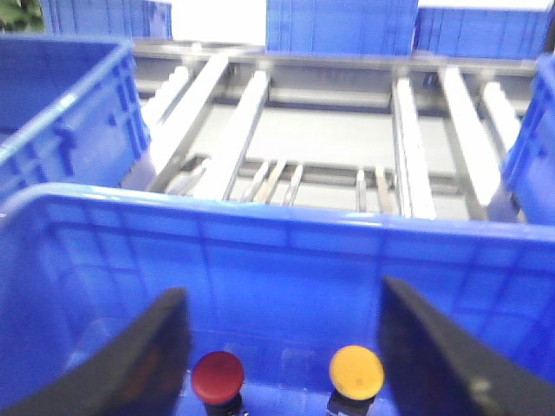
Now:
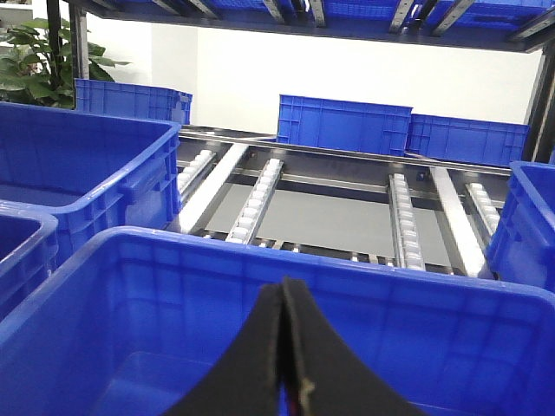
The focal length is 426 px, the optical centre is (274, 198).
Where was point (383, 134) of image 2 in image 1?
[387, 32]
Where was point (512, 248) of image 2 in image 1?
[533, 164]
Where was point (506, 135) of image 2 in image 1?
[526, 24]
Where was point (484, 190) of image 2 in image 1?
[502, 89]
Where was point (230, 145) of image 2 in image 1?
[205, 61]
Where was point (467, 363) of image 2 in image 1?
[477, 318]
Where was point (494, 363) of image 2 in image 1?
[510, 317]
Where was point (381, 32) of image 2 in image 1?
out of view
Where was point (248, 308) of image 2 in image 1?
[213, 271]
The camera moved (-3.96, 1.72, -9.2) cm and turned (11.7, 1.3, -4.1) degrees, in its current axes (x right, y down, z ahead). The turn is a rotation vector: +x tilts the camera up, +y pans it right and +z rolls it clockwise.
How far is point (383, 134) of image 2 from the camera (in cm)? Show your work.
Match in image 1: (387, 32)
Lens distortion: small
Corrected for the turn = (387, 32) rotated by (-11.7, -1.3, 4.1) degrees = (379, 134)
Parallax in x = 379 - 383 = -4 px, too small to triangulate
Depth ≈ 139.7 cm
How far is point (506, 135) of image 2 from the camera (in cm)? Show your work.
Match in image 1: (526, 24)
Lens distortion: small
Corrected for the turn = (526, 24) rotated by (-11.7, -1.3, 4.1) degrees = (508, 137)
Parallax in x = 508 - 506 = 2 px, too small to triangulate
Depth ≈ 164.3 cm
